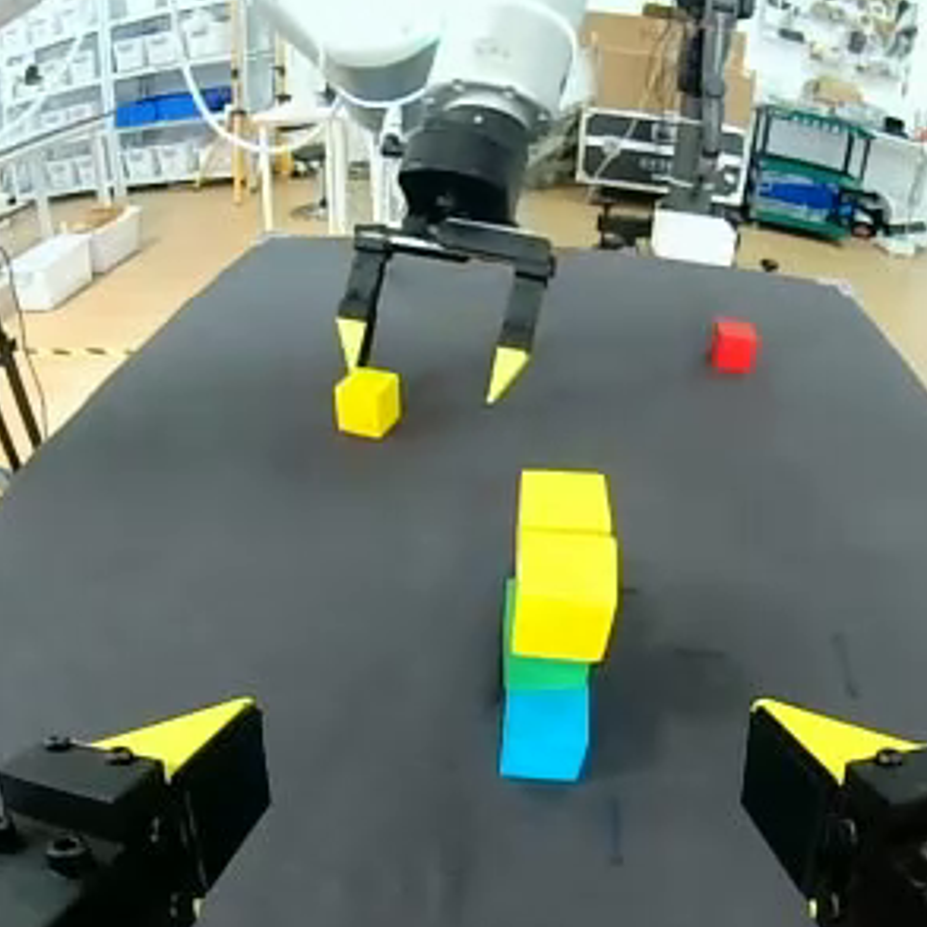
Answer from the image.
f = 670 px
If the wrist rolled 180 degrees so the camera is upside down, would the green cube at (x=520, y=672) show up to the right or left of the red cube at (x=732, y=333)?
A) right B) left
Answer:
A) right
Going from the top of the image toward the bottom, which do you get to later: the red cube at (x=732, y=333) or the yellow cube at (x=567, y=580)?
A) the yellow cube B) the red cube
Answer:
A) the yellow cube
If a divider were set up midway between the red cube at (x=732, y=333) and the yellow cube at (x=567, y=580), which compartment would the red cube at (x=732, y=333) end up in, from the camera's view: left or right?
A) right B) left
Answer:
A) right
